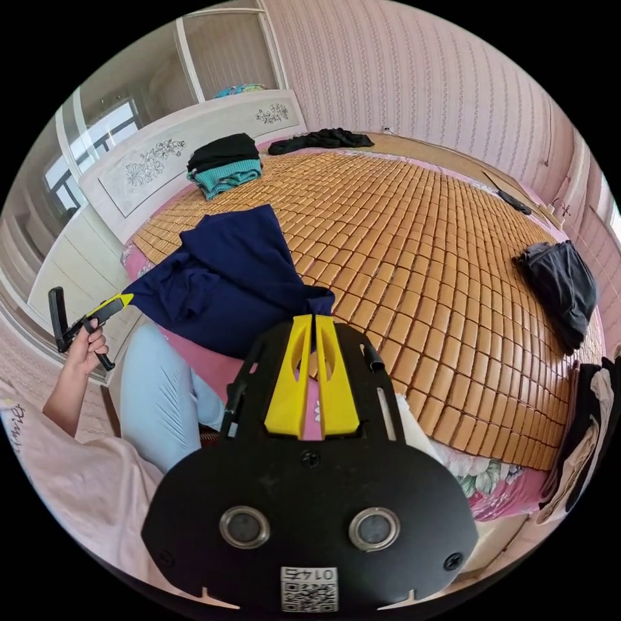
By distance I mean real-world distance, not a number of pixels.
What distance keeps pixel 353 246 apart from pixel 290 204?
26.0cm

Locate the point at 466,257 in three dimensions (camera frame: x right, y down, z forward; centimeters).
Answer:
(31.5, -12.0, 27.7)

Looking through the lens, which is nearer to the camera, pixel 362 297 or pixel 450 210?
pixel 362 297

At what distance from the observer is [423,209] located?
36.9 cm

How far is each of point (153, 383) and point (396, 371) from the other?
50.6cm

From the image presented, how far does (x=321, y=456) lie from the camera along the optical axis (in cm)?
4.4

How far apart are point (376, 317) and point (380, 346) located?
0.140 ft

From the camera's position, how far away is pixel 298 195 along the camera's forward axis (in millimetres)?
475

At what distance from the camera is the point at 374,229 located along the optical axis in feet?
1.13

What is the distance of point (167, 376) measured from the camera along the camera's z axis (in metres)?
0.35

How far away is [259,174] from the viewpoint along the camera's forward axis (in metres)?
0.62

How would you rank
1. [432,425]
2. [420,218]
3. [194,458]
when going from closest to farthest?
[194,458] < [432,425] < [420,218]

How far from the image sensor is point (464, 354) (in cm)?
19.7

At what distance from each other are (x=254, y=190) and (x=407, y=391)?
0.72m

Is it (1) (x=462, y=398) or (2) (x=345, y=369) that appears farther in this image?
(1) (x=462, y=398)

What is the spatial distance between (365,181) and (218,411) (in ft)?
2.85

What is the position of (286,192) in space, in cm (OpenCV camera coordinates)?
(-8.0, -39.4, 49.8)

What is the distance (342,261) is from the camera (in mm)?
310

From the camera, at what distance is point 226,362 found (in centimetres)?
26.0

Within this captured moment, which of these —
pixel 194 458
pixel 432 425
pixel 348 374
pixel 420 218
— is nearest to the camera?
pixel 194 458

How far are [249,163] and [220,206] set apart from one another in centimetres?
24.9

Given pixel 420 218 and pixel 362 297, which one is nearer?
pixel 362 297

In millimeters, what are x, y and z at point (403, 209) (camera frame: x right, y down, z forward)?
(229, -265, 374)
